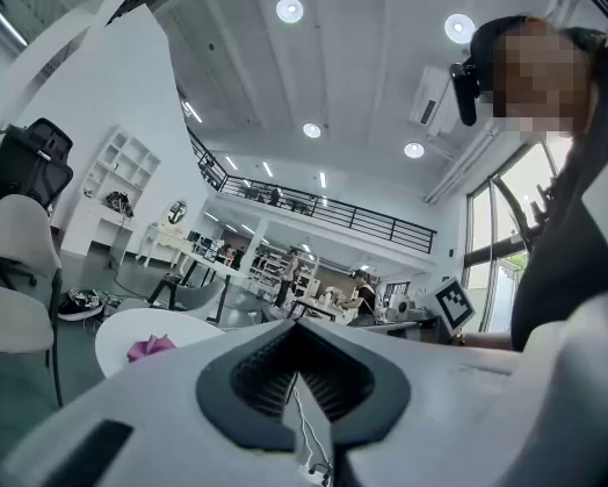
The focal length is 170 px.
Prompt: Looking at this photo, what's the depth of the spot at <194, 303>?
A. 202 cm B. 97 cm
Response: B. 97 cm

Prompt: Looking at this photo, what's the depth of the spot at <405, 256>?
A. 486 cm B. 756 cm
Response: A. 486 cm

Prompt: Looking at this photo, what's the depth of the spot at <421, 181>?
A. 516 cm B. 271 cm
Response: A. 516 cm

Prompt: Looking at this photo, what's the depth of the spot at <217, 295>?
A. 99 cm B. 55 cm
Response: A. 99 cm

